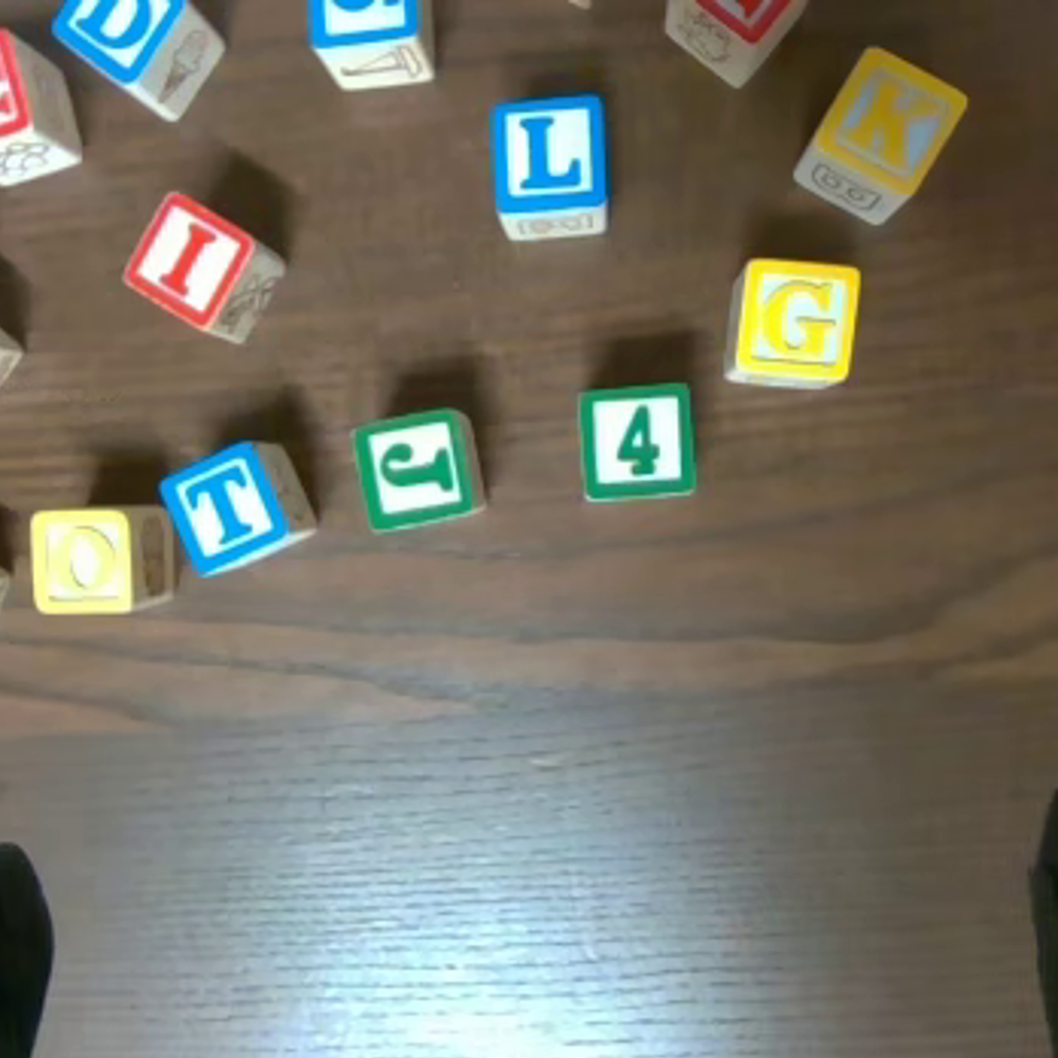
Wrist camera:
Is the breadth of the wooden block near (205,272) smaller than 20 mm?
nope

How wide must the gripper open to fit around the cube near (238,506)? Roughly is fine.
0.04 m

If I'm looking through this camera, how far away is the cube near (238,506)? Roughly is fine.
0.28 m

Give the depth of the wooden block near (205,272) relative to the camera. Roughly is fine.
0.28 m

